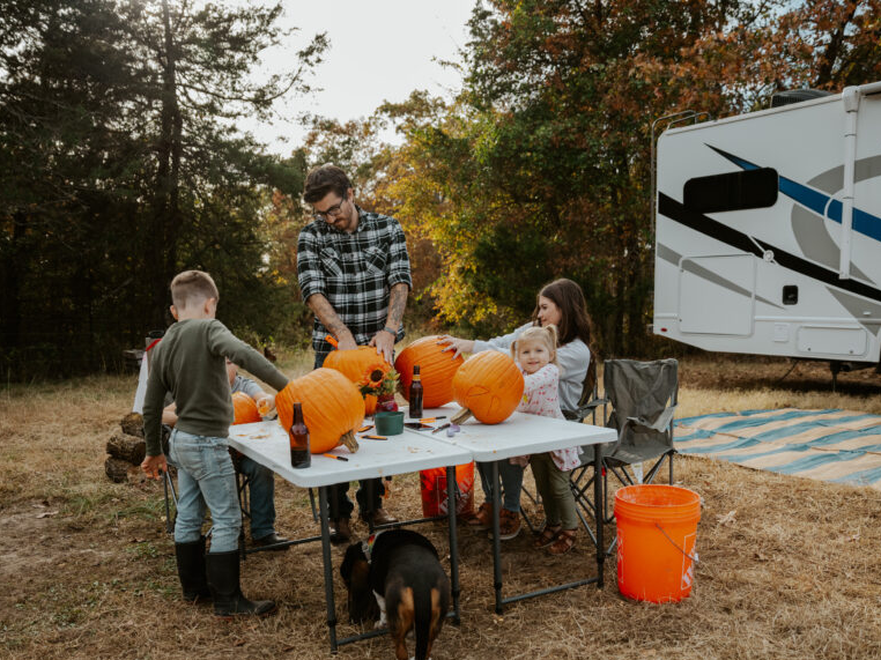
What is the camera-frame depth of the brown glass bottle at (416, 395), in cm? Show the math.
Opposite edges: (416, 364), (415, 419)
True size across the line of sight ≈ 27.5 cm
Size in pixels = √((416 − 415)² + (419 − 364)²) = 55 px
Focal length ≈ 690 px
Distance = focal length × true size ÷ size in pixels = 690 × 27.5 ÷ 55 = 345.0 cm
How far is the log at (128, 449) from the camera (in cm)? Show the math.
Opposite edges: (106, 449), (145, 449)
True size across the line of sight ≈ 31.4 cm
Size in pixels = 145 − 106 = 39 px
Distance = focal length × true size ÷ size in pixels = 690 × 31.4 ÷ 39 = 555.5 cm
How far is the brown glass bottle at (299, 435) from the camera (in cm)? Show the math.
Opposite edges: (296, 402), (301, 468)
True size across the line of sight ≈ 24.6 cm
Size in pixels = √((301 − 296)² + (468 − 402)²) = 66 px
Distance = focal length × true size ÷ size in pixels = 690 × 24.6 ÷ 66 = 257.2 cm
